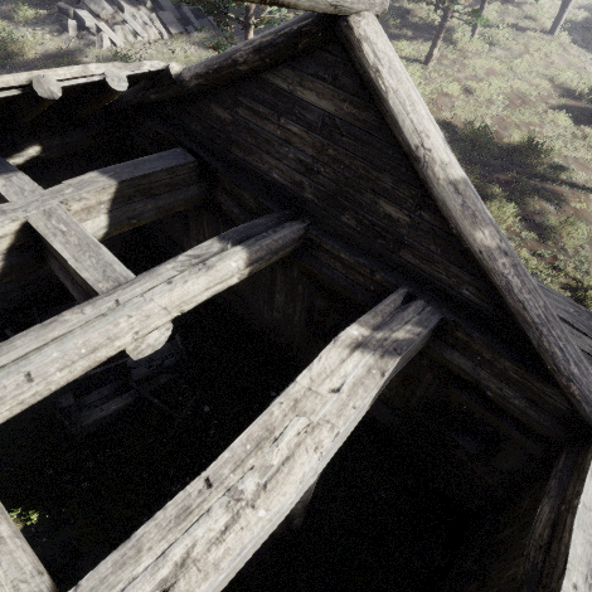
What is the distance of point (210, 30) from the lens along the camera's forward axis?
17.2 meters

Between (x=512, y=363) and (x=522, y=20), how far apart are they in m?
28.2

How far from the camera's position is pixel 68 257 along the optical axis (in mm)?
4504

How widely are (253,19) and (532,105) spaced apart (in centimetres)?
1371

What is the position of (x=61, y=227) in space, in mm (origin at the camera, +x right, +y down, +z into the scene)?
(-2616, -795, 4773)

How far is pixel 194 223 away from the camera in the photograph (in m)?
7.97

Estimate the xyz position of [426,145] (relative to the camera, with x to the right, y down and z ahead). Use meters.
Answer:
(1.33, -1.53, 3.89)

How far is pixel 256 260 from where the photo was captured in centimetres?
497

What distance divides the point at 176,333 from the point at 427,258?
585 cm

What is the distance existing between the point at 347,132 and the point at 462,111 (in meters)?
14.6

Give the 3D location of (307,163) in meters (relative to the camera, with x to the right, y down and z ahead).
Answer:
(0.17, -1.74, 5.13)

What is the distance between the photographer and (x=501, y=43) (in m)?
20.8

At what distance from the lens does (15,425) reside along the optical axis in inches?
295

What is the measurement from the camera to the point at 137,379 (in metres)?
8.22

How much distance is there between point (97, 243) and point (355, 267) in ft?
9.93

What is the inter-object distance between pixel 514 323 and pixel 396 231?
65.1 inches

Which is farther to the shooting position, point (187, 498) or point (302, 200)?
point (302, 200)

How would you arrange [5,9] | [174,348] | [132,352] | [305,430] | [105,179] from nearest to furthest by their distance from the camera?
1. [305,430]
2. [132,352]
3. [105,179]
4. [174,348]
5. [5,9]

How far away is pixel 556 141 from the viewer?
15.5 meters

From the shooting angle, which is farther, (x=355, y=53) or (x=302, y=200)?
(x=302, y=200)

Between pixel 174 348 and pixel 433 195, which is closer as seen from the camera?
pixel 433 195

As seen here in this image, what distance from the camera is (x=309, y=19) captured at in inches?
161

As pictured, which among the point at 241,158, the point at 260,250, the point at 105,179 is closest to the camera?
the point at 260,250
